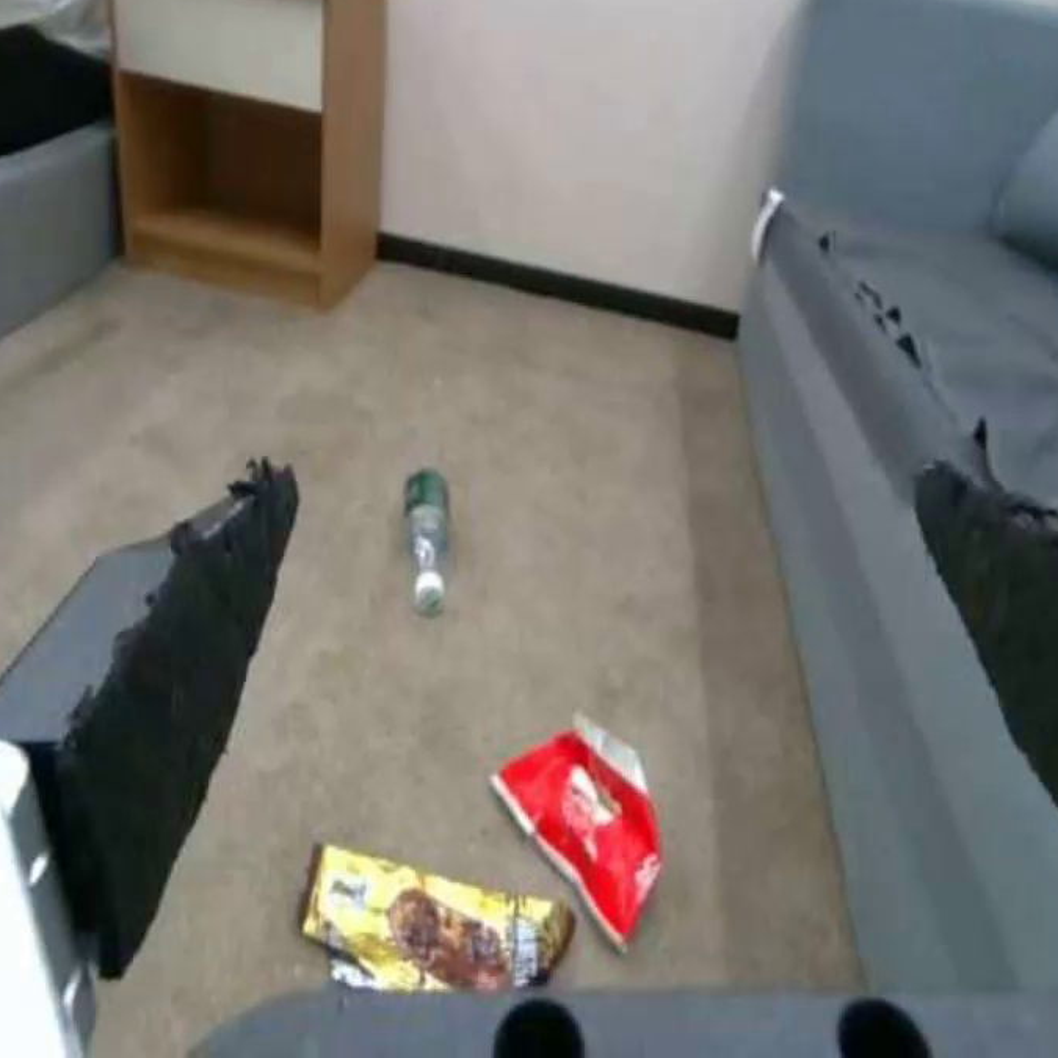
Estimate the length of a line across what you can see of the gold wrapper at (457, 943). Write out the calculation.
Real span ≈ 18.9 cm
Edge pixels: (303, 905), (554, 968)
Span in the image = √((554 − 303)² + (968 − 905)²) = 259 px
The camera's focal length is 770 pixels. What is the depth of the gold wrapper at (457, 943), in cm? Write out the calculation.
Depth = focal length × real span ÷ span in the image = 770 × 18.9 ÷ 259 = 56.2 cm
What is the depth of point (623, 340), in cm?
160.1
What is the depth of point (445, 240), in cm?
171.2
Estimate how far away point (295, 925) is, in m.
0.570
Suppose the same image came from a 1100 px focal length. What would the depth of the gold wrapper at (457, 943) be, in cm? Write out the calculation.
Depth = focal length × real span ÷ span in the image = 1100 × 18.9 ÷ 259 = 80.3 cm
